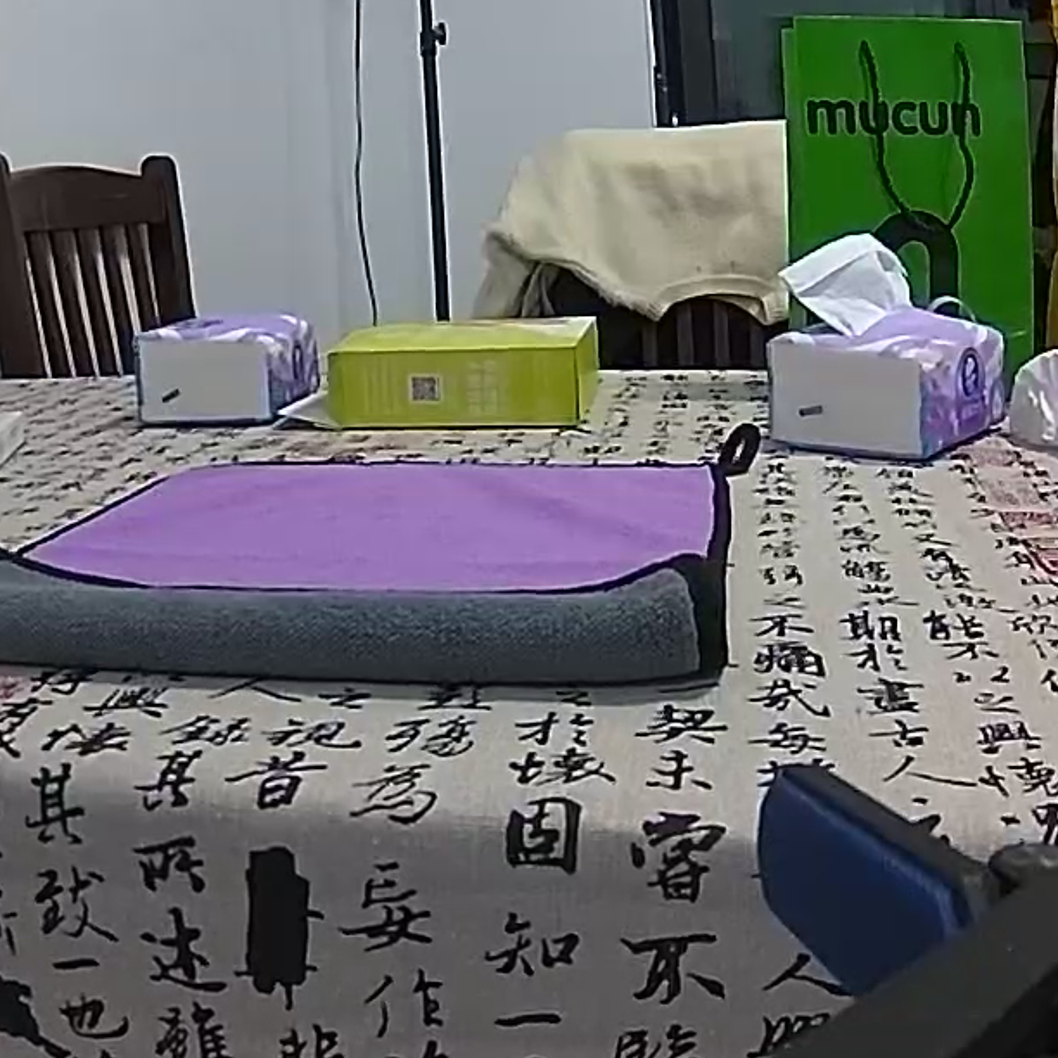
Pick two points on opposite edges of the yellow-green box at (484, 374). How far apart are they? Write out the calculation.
Actual size ~ 17.6 cm
Edges: (327, 381), (598, 370)
Size in the image = sqrt((598 - 327)**2 + (381 - 370)**2) = 271 px
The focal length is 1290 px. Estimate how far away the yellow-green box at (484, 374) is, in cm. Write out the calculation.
Distance from the camera = focal length * actual size / size in the image = 1290 * 17.6 / 271 = 83.8 cm
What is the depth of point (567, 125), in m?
2.272
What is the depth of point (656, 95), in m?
2.250
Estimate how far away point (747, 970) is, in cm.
27.9
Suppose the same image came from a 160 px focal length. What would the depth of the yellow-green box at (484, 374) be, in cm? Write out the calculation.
Distance from the camera = focal length * actual size / size in the image = 160 * 17.6 / 271 = 10.4 cm
